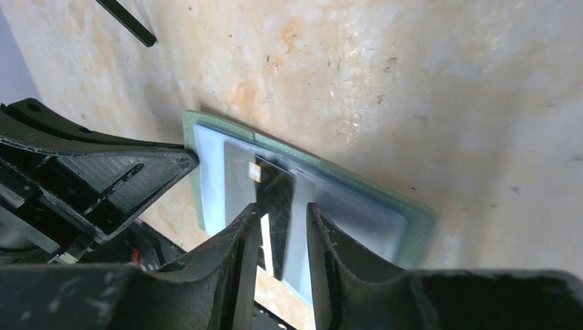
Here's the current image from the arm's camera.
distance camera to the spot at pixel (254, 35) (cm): 14.5
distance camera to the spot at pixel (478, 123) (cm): 9.7
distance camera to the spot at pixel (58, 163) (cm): 18.5
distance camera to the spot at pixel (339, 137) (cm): 13.5
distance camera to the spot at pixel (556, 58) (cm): 7.9
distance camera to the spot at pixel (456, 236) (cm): 11.6
